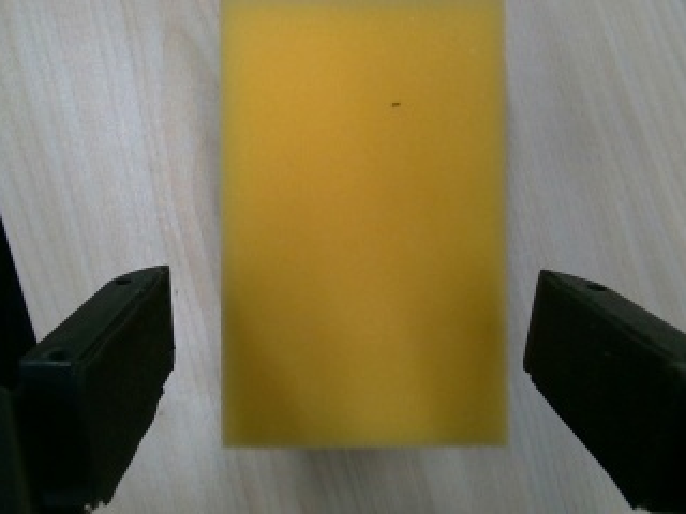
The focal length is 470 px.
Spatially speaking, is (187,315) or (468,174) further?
(187,315)

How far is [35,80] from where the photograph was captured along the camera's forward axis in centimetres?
13.9

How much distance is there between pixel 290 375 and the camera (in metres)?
0.114

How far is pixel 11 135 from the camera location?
139 mm

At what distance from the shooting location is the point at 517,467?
0.499 feet

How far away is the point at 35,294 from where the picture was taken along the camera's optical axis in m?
0.140

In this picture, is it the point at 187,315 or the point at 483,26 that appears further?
the point at 187,315

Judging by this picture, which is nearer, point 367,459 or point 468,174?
point 468,174

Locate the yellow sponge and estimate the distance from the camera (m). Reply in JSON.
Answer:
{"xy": [363, 215], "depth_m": 0.115}

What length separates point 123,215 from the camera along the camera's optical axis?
14.2cm

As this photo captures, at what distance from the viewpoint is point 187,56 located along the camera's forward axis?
14.3cm

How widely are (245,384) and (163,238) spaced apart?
0.190 feet

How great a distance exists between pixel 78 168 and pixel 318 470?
4.82 inches

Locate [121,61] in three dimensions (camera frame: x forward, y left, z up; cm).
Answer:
(14.1, 7.0, 6.2)

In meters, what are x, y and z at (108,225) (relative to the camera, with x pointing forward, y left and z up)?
(0.142, 0.074, 0.010)

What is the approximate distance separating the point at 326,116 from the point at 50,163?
0.304ft

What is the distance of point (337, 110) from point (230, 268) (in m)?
0.047

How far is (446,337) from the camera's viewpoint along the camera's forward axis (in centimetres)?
11.7
